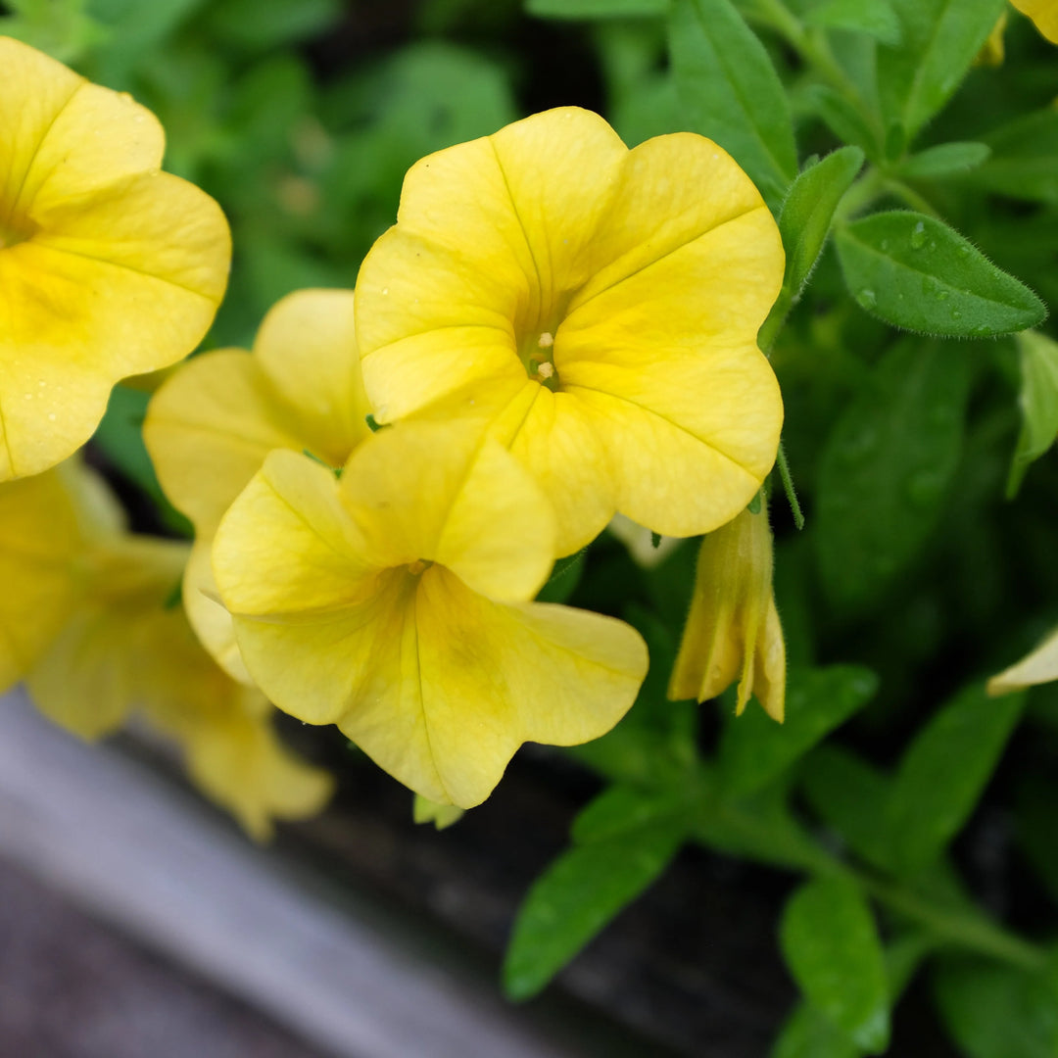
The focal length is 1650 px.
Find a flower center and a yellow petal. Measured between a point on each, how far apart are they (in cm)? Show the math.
Flower center: pixel (540, 359), depth ≈ 12.0 cm
Yellow petal: pixel (451, 506), depth ≈ 10.2 cm
Offset across the image ≈ 1.2 cm
Depth offset = 12.0 - 10.2 = 1.8 cm
Straight-line distance = √(offset across the image² + depth offset²) = √(1.2² + 1.8²) = 2.2 cm
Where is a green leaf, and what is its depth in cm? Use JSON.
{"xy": [888, 470], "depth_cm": 15.0}
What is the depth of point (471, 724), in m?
0.109
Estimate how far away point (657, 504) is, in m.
0.105
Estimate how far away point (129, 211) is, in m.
0.116
